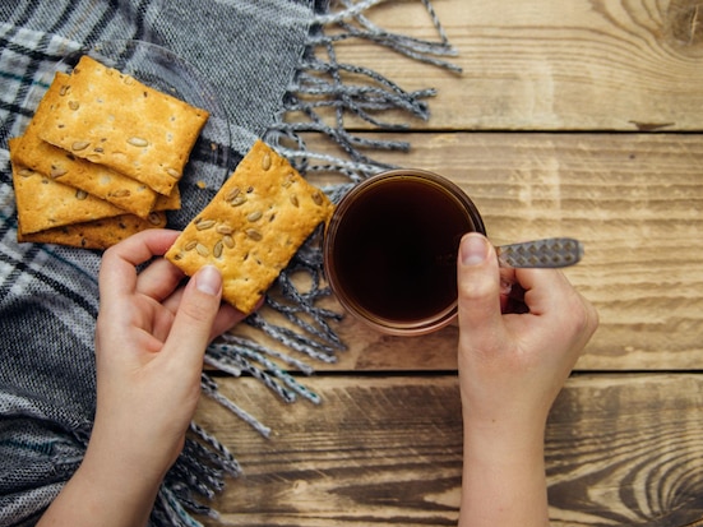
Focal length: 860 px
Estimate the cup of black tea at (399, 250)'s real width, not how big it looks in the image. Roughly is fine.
8 cm
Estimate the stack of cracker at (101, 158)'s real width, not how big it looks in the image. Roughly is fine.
10 cm
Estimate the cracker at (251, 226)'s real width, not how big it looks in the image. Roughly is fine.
5 cm
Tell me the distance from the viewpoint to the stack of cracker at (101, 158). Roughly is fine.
43 cm
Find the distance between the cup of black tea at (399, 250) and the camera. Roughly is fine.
44 cm
